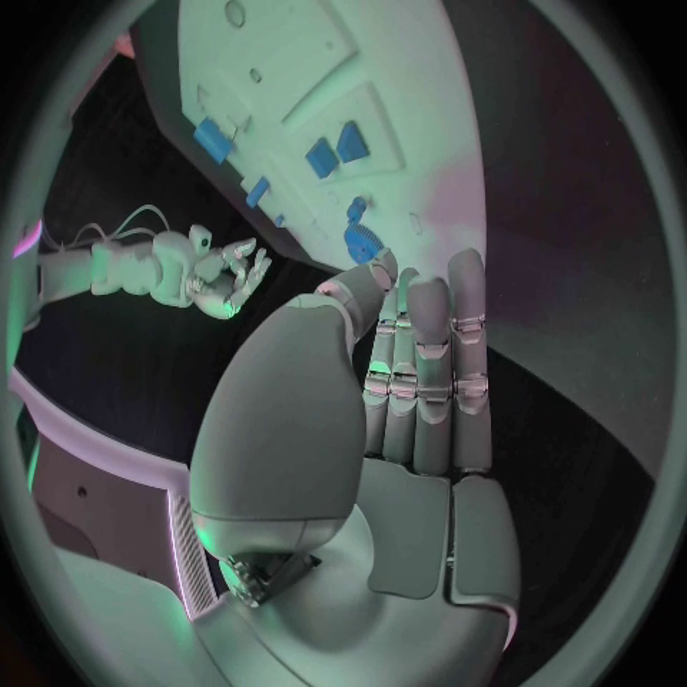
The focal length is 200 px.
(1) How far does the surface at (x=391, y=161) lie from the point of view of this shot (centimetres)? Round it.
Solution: 11
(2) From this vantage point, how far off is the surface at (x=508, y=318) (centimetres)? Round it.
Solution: 15
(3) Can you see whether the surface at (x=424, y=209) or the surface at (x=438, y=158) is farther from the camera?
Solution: surface at (x=424, y=209)
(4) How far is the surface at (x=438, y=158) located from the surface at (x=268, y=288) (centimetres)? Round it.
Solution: 127
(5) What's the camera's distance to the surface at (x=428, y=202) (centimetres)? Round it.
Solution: 12
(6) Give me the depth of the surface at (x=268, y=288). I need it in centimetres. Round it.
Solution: 121
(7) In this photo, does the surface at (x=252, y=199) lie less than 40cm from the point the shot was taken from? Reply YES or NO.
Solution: YES.
